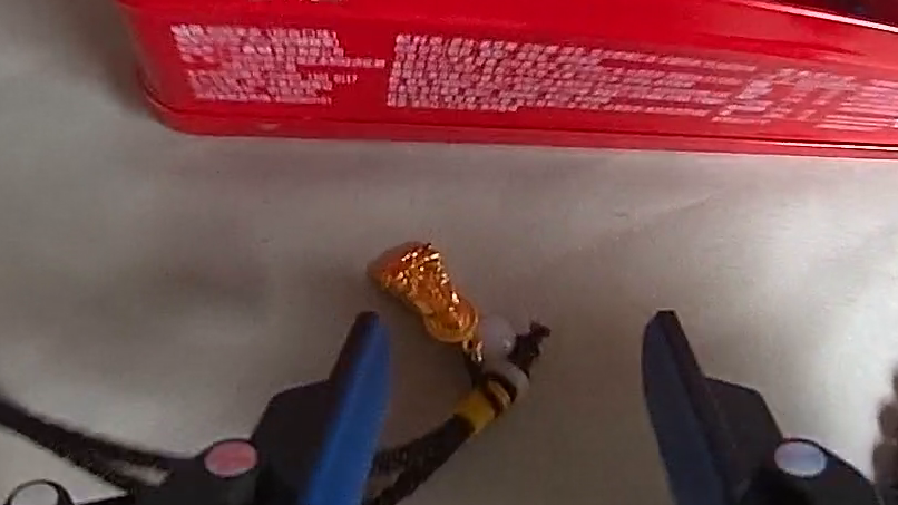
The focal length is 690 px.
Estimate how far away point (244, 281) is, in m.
0.145
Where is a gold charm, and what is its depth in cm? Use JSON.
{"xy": [413, 271], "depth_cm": 15.3}
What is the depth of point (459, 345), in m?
0.148
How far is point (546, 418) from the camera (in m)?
0.150
